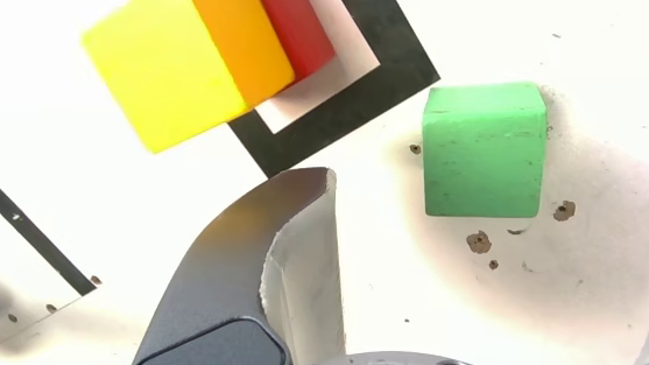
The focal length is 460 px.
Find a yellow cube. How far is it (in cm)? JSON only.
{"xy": [189, 56], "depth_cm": 12.3}
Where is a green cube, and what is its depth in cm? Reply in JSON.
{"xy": [484, 132], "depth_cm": 15.3}
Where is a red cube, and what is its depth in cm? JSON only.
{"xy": [303, 39], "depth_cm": 16.5}
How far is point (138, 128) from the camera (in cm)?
14.0
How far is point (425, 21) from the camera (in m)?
0.178
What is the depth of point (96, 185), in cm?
26.8
